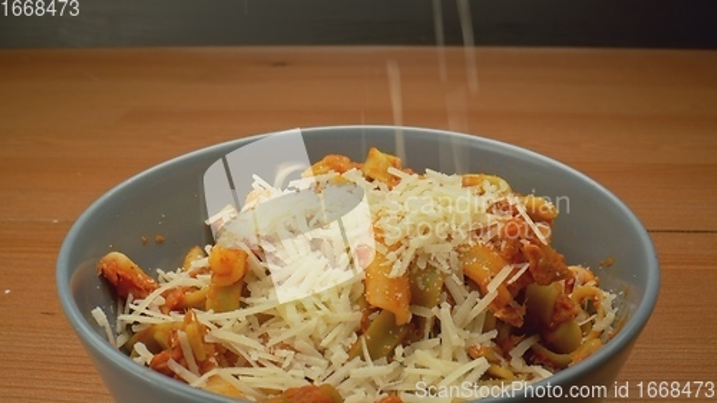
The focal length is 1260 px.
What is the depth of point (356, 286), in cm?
35.7
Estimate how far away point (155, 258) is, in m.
0.41
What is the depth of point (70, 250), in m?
0.36
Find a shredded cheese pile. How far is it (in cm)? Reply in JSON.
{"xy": [339, 310], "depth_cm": 35.2}
